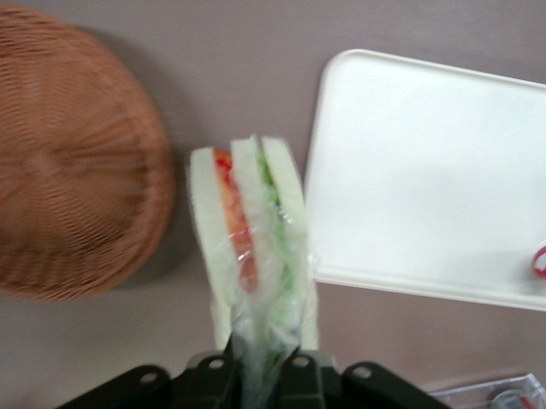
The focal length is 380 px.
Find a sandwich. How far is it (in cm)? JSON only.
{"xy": [251, 236], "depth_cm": 15.0}
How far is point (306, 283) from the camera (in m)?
0.144
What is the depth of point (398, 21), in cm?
38.5
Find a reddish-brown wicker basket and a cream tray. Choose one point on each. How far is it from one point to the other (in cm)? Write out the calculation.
Reddish-brown wicker basket: at (72, 158), depth ≈ 40.6 cm
Cream tray: at (458, 177), depth ≈ 43.6 cm
Offset in the image plane ≈ 42.7 cm
Depth offset = 43.6 − 40.6 = 3.0 cm
Straight-line distance = √(offset in the image plane² + depth offset²) = √(42.7² + 3.0²) = 42.8 cm
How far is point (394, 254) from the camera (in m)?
0.465
